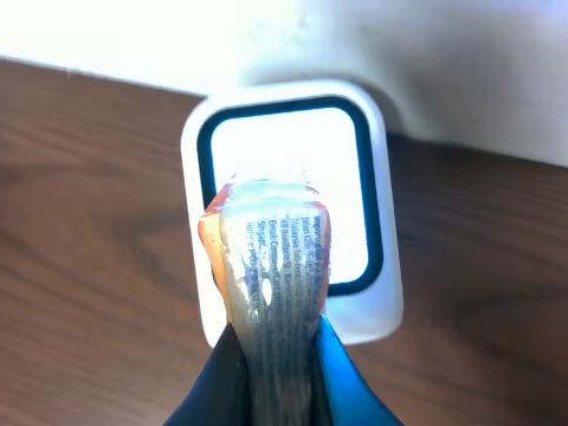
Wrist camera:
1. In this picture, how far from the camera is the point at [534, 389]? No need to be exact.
21cm
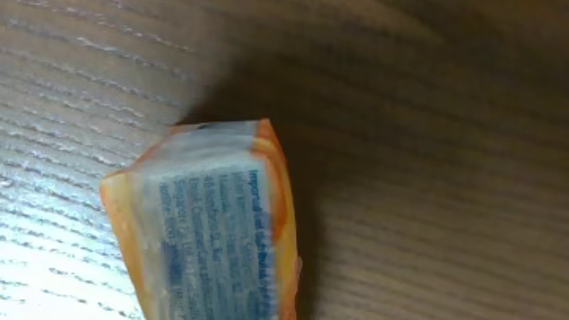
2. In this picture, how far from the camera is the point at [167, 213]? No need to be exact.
7cm
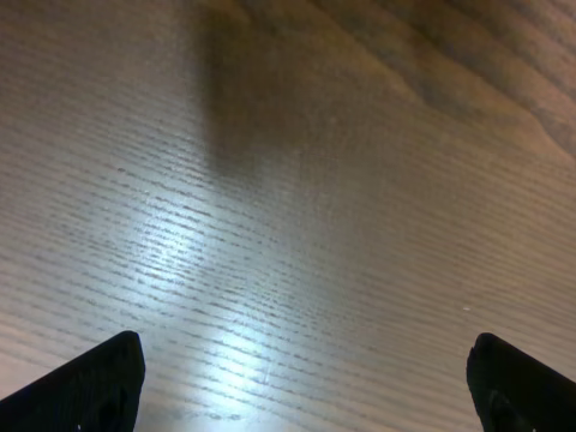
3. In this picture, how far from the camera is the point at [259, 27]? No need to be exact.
15cm
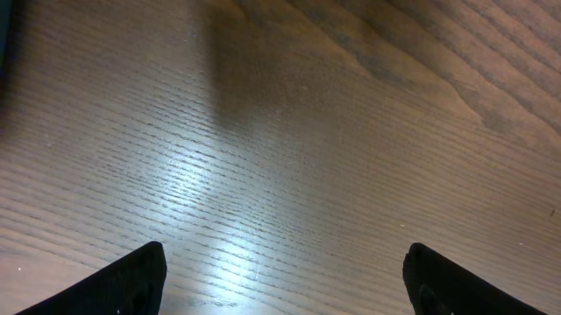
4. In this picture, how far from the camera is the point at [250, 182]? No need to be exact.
18cm
